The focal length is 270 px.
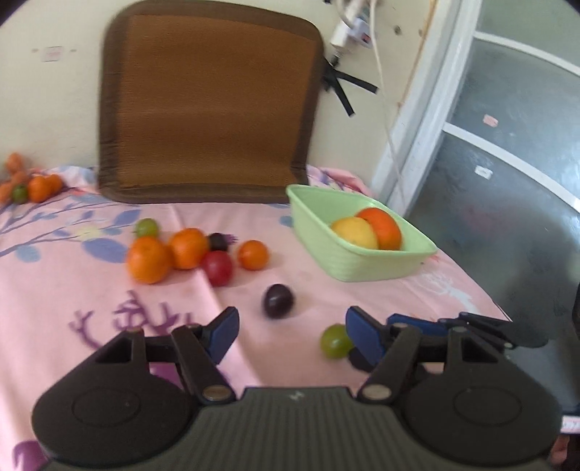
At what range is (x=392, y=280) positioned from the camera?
0.320 m

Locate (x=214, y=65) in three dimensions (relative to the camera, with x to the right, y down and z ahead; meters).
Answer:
(-0.127, -0.282, 0.328)

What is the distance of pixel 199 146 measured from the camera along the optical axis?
0.395 m

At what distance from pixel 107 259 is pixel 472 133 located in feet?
2.174

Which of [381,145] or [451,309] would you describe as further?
[381,145]

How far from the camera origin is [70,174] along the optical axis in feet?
0.938

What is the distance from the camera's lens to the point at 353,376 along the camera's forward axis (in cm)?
18.5

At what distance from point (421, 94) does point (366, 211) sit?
1.455 feet

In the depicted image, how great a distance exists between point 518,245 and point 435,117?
0.340 m

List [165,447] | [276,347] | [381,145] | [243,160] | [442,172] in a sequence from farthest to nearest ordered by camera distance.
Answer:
[381,145]
[442,172]
[243,160]
[276,347]
[165,447]

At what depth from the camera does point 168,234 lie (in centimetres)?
26.6

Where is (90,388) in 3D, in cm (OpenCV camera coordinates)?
(-5.4, 3.7, 4.8)

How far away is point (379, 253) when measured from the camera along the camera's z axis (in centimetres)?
25.3

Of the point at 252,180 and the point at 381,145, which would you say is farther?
the point at 381,145

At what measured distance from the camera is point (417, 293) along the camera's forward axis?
1.020 ft

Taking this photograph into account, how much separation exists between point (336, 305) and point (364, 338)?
0.135 metres

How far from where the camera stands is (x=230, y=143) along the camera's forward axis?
1.373 ft

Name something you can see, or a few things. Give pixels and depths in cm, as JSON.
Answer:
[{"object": "door", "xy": [508, 162], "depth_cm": 39.8}, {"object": "green basket", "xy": [348, 260], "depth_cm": 26.4}, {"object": "dark plum", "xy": [277, 300], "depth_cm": 20.5}, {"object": "green tomato", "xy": [335, 341], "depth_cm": 18.7}]
